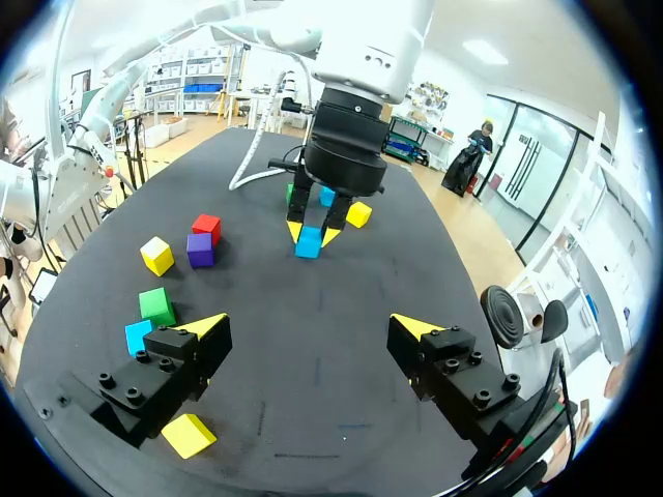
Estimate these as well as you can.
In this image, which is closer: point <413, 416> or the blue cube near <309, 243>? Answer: Point <413, 416>
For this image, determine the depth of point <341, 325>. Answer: ~23.3 centimetres
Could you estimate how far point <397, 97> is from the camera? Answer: ~15.1 centimetres
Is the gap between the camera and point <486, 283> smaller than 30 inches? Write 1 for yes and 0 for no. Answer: 0
